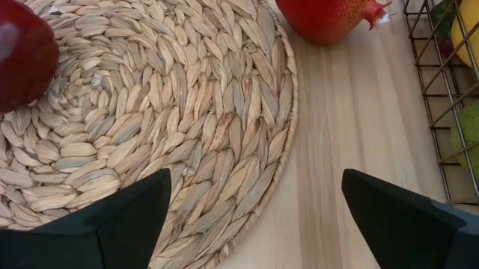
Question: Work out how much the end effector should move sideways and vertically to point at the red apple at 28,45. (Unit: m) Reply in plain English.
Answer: 0.174 m to the left and 0.055 m up to line up with the red apple at 28,45.

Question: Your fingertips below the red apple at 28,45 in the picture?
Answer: Yes.

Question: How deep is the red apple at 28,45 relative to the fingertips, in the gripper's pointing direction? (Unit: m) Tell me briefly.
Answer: I'd say 0.103 m.

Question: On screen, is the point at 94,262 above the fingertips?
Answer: No.

